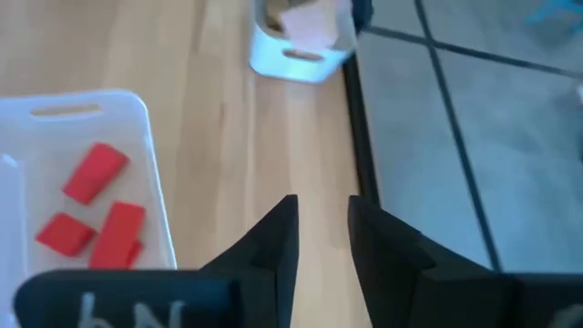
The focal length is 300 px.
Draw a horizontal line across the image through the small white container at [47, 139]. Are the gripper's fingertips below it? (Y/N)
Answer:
Y
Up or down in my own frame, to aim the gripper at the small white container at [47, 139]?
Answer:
down
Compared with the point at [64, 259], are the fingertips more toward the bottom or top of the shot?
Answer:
top
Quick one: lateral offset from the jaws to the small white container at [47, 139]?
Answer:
left: 26.4 centimetres
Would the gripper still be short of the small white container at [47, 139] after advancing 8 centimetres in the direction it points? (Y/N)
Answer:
Y
